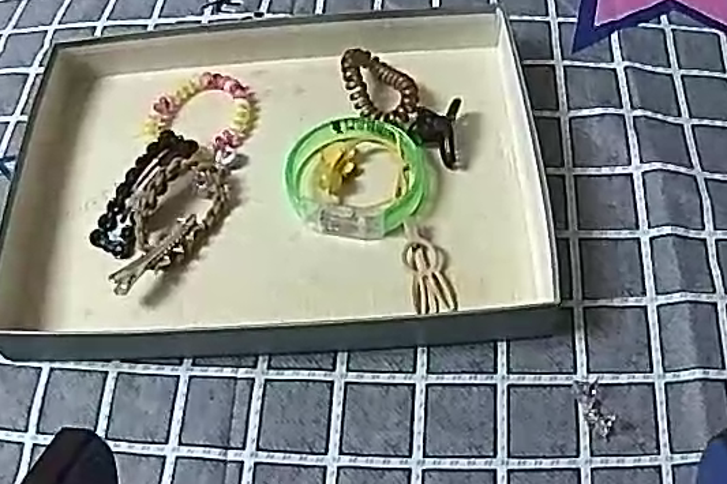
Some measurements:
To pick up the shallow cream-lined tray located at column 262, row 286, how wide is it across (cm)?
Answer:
roughly 30.4cm
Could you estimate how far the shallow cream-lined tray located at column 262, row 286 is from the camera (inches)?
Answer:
Its depth is about 17.0in.
